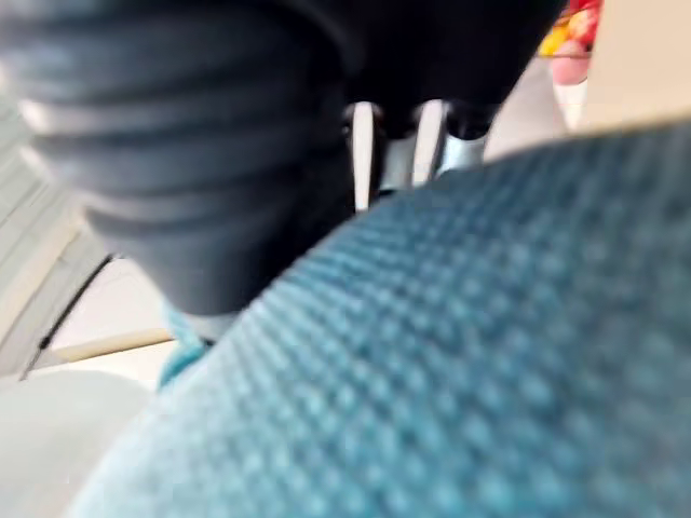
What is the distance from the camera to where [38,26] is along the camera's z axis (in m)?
0.043

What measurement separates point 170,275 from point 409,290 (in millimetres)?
50

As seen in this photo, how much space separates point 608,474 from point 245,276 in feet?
0.219

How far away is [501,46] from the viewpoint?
0.071 m

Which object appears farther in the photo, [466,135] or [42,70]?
[466,135]

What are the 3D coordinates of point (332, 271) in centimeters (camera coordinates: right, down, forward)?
(-0.1, 0.0, 6.5)

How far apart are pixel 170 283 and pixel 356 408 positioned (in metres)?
0.048

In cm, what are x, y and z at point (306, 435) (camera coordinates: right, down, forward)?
(-0.5, 2.7, 5.3)

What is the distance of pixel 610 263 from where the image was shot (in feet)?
0.165

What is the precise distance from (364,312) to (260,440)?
2.8cm

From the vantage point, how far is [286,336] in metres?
0.061

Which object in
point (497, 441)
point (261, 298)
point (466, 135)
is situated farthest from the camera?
point (466, 135)

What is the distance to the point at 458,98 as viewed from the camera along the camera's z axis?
0.080 meters

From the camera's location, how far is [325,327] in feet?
0.197

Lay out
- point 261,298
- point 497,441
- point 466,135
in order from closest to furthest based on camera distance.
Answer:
point 497,441 → point 261,298 → point 466,135

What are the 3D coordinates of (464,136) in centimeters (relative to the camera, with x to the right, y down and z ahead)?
(3.9, -4.1, 9.9)

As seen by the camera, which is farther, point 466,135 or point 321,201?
point 466,135

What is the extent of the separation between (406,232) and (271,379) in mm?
37

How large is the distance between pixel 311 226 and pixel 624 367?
0.058m

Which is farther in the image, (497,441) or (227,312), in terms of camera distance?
(227,312)

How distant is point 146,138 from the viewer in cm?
5.4

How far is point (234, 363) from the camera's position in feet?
0.208

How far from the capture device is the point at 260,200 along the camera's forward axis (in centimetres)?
6.2
